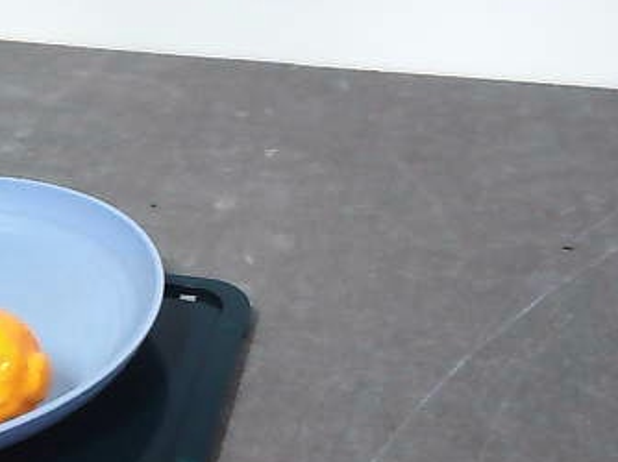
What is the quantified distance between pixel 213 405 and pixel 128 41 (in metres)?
0.488

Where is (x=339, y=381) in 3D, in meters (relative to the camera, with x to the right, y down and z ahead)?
(0.013, 0.063, 0.347)

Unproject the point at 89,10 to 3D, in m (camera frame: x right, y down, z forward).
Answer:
(-0.188, -0.189, 0.719)

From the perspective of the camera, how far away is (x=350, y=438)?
0.317m

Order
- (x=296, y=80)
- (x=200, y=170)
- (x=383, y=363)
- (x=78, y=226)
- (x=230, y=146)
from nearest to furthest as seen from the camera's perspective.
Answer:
1. (x=383, y=363)
2. (x=78, y=226)
3. (x=200, y=170)
4. (x=230, y=146)
5. (x=296, y=80)

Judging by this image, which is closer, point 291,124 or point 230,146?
point 230,146

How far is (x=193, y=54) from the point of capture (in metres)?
0.732

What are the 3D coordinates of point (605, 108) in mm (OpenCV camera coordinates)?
(228, -94, 691)

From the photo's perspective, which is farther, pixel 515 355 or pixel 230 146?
pixel 230 146

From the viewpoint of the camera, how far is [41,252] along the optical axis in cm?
39.5

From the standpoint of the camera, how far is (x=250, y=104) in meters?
0.642

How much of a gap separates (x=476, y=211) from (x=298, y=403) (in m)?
0.215

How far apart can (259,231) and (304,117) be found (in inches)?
7.33

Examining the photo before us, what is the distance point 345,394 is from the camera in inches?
13.39

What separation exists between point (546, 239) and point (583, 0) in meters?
0.294

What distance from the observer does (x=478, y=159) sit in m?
0.576

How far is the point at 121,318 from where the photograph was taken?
34.9 cm

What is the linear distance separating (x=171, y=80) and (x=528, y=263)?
34.7cm

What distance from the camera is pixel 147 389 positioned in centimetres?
32.6

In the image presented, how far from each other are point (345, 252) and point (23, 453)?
21.5cm

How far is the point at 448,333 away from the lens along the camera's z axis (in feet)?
1.272

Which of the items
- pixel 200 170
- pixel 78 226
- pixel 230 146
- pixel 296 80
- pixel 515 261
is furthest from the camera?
pixel 296 80
